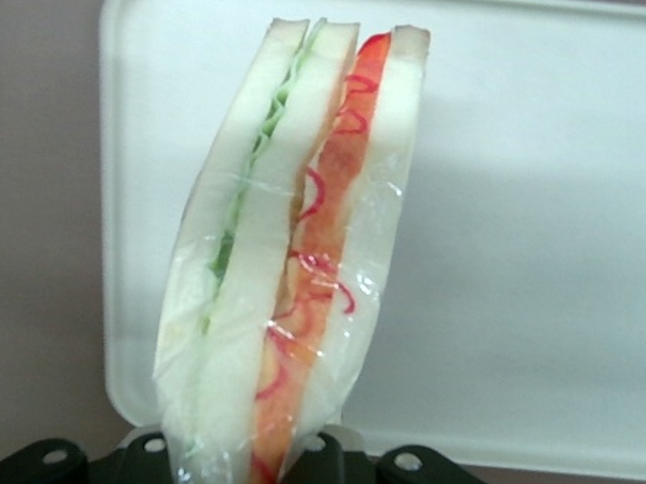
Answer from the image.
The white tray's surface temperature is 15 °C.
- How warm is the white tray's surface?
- 15 °C
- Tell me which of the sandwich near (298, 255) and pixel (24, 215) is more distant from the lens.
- pixel (24, 215)
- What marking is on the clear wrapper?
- Pinkish-red curly lines
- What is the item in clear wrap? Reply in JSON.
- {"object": "sandwich"}
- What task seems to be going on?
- A gripper seems to be picking up or placing a wrapped sandwich at a white tray.
